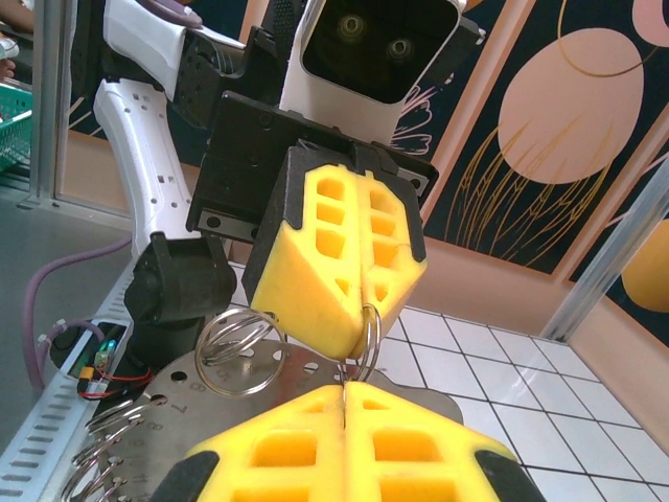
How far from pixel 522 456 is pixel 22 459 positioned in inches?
20.60

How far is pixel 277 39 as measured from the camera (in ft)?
0.78

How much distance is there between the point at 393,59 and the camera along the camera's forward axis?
0.15 meters

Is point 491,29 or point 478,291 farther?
point 478,291

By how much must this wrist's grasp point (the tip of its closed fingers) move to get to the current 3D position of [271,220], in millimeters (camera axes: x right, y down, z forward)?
(-22, -46, 40)

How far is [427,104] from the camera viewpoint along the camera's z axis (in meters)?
0.66

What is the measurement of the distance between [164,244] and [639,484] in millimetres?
661

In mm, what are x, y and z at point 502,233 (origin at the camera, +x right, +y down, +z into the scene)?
(322, -41, 788)

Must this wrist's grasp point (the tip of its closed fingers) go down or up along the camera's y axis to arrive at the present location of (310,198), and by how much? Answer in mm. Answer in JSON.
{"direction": "up", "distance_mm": 52}

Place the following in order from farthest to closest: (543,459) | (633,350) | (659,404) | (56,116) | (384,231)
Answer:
(633,350)
(659,404)
(56,116)
(543,459)
(384,231)

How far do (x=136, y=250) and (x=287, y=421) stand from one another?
0.36 metres

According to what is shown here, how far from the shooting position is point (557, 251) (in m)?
0.82

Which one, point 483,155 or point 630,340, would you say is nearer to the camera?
point 483,155

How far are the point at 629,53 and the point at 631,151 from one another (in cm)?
16.9

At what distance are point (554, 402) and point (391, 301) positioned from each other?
0.66 meters

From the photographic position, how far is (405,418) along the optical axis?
73mm

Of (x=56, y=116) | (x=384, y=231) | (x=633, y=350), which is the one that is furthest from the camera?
(x=633, y=350)

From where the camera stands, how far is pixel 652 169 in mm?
755

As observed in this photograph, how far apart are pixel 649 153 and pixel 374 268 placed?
85.1cm

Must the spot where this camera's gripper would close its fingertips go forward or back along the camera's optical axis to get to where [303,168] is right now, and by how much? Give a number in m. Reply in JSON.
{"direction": "forward", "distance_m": 0.044}

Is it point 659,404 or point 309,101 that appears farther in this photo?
point 659,404

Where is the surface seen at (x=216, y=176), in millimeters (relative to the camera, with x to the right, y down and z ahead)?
(-46, -31, 163)

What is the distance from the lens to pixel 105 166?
649mm

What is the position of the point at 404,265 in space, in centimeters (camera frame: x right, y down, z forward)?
(2.2, 0.3, 13.2)

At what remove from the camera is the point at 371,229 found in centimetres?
13.5

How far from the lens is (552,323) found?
0.90 metres

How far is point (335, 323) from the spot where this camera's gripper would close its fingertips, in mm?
25
